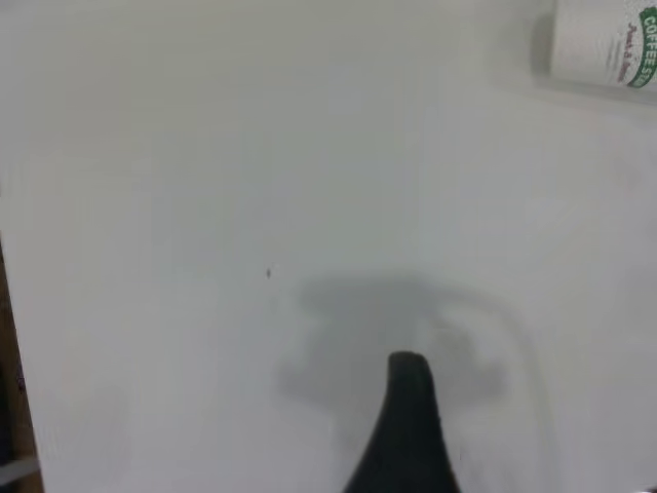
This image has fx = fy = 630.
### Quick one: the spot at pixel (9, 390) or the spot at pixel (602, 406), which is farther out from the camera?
The spot at pixel (9, 390).

